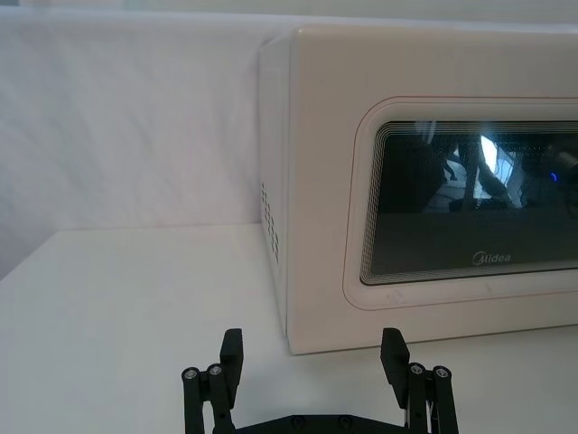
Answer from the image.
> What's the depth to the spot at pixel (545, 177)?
10.7 in
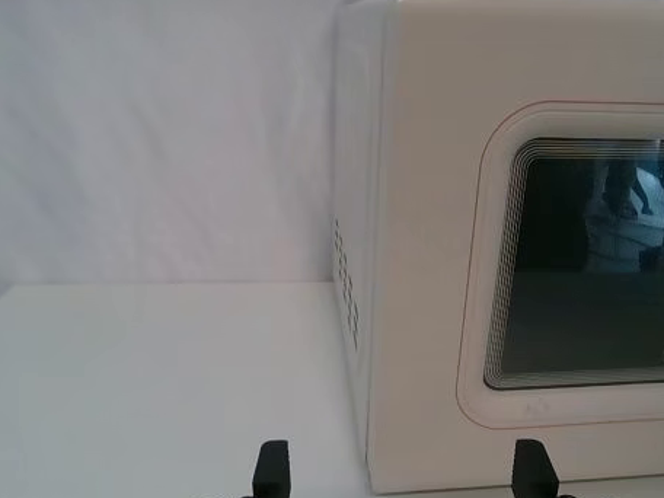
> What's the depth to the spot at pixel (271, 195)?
21.8 in
